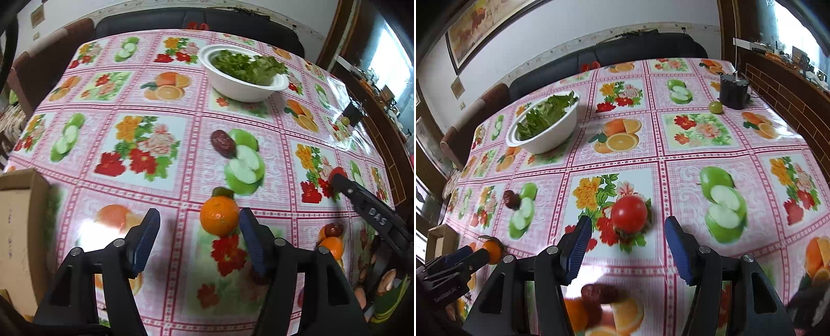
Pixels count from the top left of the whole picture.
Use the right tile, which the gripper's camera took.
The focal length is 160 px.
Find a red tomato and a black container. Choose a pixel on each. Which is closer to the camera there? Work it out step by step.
Red tomato: pixel (628, 217), depth ≈ 12.9 cm
Black container: pixel (733, 90), depth ≈ 20.2 cm
Depths: 12.9 < 20.2
Closer to the camera: red tomato
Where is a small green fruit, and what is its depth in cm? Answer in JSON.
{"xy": [715, 106], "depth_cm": 21.9}
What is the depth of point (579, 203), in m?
0.174
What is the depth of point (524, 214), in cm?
17.8
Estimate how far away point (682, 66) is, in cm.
30.4
